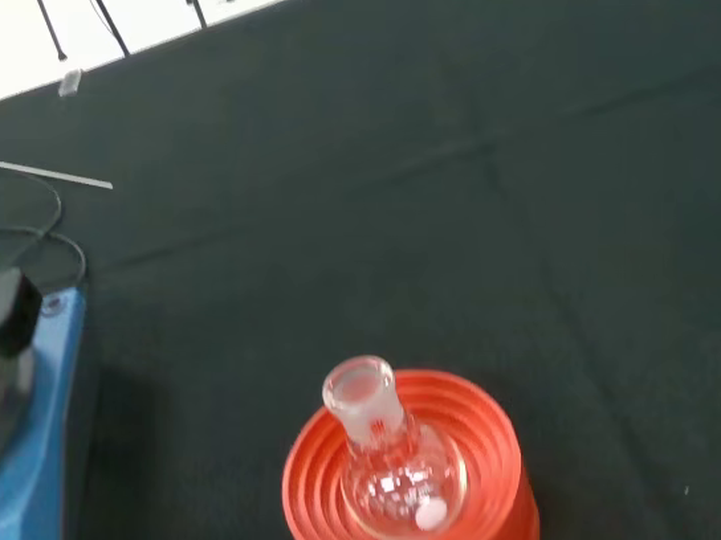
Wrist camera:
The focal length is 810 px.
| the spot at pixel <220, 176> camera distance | 59.5 centimeters. |
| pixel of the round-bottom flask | <392, 471> |
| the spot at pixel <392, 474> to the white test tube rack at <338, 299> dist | White test tube rack not found. |
